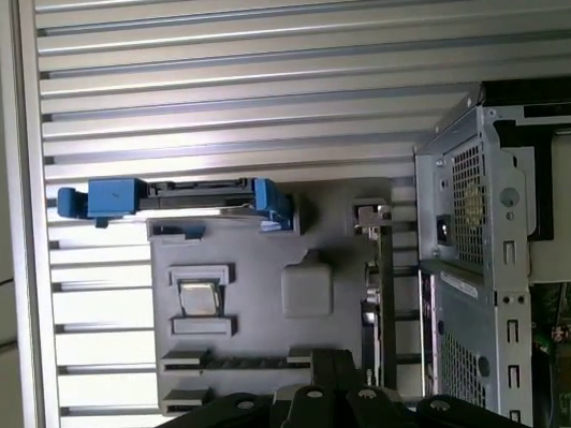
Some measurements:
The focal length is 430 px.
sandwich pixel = Not in the image
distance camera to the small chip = 15 in
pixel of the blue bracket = (x=173, y=197)
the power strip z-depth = Power strip not visible
